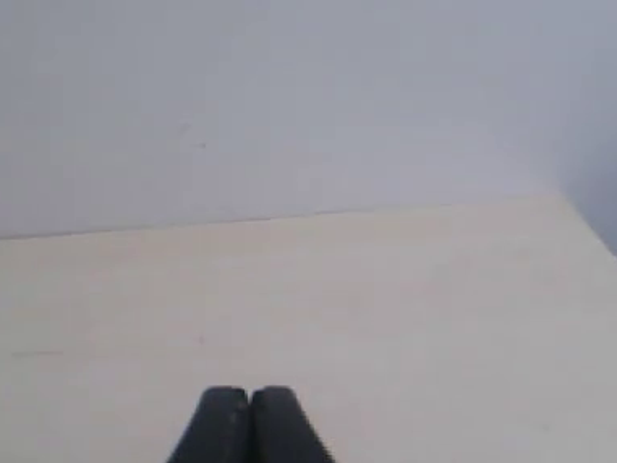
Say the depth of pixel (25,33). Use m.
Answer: 0.546 m.
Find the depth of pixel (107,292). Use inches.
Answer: 23.9 in.
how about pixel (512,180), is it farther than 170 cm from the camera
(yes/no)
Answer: No.
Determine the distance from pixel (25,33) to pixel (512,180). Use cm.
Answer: 42.0 cm.
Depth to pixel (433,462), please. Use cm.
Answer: 50.2 cm.
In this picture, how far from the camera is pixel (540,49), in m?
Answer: 0.633 m.
